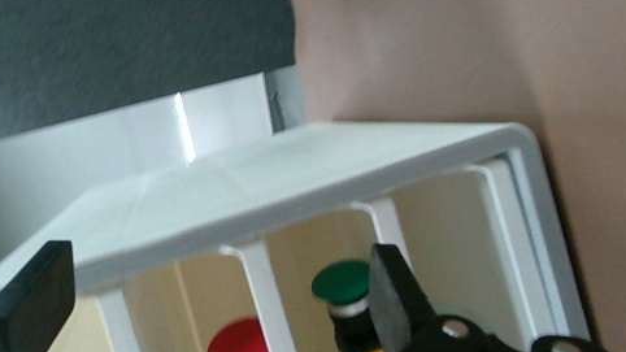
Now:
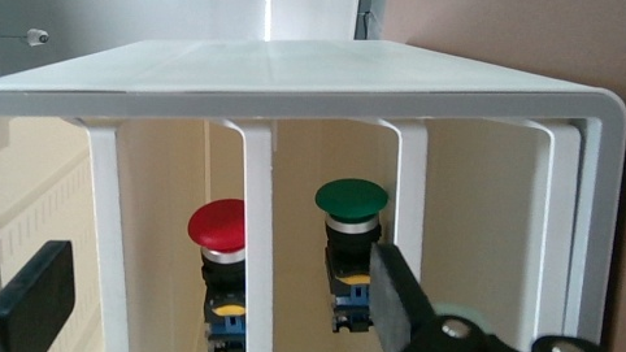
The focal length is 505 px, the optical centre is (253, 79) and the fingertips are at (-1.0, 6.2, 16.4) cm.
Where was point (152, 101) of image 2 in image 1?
[152, 251]
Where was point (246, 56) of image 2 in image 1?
[204, 179]
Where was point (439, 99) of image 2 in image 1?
[395, 170]
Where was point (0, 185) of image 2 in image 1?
out of view
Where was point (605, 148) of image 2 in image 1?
[530, 169]
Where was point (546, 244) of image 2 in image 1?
[515, 261]
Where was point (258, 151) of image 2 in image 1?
[258, 266]
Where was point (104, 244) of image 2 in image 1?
out of view
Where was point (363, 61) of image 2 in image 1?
[311, 152]
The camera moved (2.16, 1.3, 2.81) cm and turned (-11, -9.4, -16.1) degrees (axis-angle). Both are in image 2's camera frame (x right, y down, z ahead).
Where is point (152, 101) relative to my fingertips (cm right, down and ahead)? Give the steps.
Same point in image 1: (152, 251)
Lens distortion: small
Corrected for the turn = (152, 251) rotated by (11, 9.4, 16.1) degrees = (210, 126)
Parallax in x = 210 − 152 = 58 px
Pixels from centre = 210 − 253 = -43 px
Depth = (focal length × move right − pixels from centre × move ahead) / parallax = (505 × 2.16 − (-43) × 2.81) / 58 = (1090.8 − (-120.83)) / 58 = 1211.63 / 58 = 20.9 cm
Right of the camera = (x − centre x) × depth / focal length = (152 − 253) × 20.9 / 505 = -4.2 cm
Down from the camera = (y − centre y) × depth / focal length = (101 − 79) × 20.9 / 505 = 0.9 cm
Offset = (right, down, depth) − fingertips = (-4.2, 0.9, 20.9) − (-1.0, 6.2, 16.4) = (-3.2, -5.3, 4.5) cm
Would the fingertips close on that exact spot? no
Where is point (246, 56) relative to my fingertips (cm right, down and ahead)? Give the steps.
Same point in image 1: (204, 179)
Lens distortion: small
Corrected for the turn = (204, 179) rotated by (11, 9.4, 16.1) degrees = (275, 76)
Parallax in x = 275 − 246 = 29 px
Pixels from centre = 275 − 253 = 22 px
Depth = (focal length × move right − pixels from centre × move ahead) / parallax = (505 × 2.16 − 22 × 2.81) / 29 = (1090.8 − 61.82) / 29 = 1028.98 / 29 = 35.5 cm
Right of the camera = (x − centre x) × depth / focal length = (246 − 253) × 35.5 / 505 = -0.5 cm
Down from the camera = (y − centre y) × depth / focal length = (56 − 79) × 35.5 / 505 = -1.6 cm
Offset = (right, down, depth) − fingertips = (-0.5, -1.6, 35.5) − (-1.0, 6.2, 16.4) = (0.5, -7.8, 19.1) cm
Would the fingertips close on that exact spot? no
